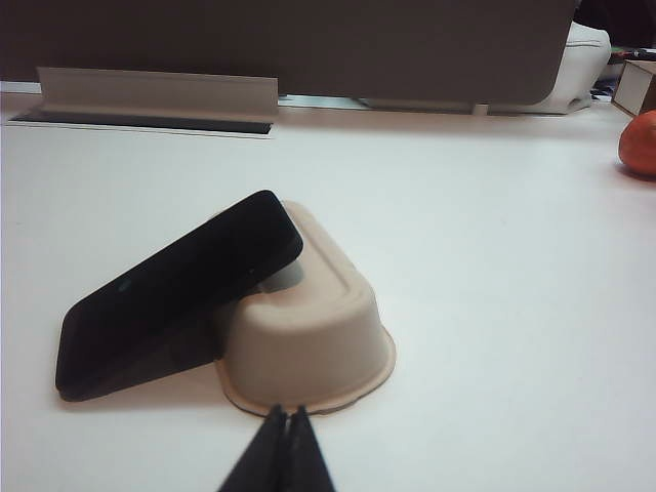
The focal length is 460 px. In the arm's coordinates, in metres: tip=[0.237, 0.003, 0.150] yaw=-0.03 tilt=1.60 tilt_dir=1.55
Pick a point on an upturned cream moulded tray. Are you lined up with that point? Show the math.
Upturned cream moulded tray: at (306, 327)
Going straight down, the gripper lands: below the image
Error right in the image: about -0.005 m
Error up in the image: about 0.135 m
Image right, in the arm's axes = (cos(yaw), sin(yaw)) = (cos(-0.03), sin(-0.03)) = (1.000, -0.030)
Image up, in the arm's axes = (-sin(yaw), cos(yaw)) = (0.030, 1.000)
Move = error right * image right + error up * image up = -0.005 * (1.000, -0.030) + 0.135 * (0.030, 1.000) = (-0.001, 0.135) m
Target = tip + move = (0.237, 0.003) + (-0.001, 0.135) = (0.236, 0.138) m
Distance to move = sqrt((-0.001)^2 + 0.135^2) = 0.135 m
Lined up (within 0.02 m)? 0.135 >= 0.02, so no
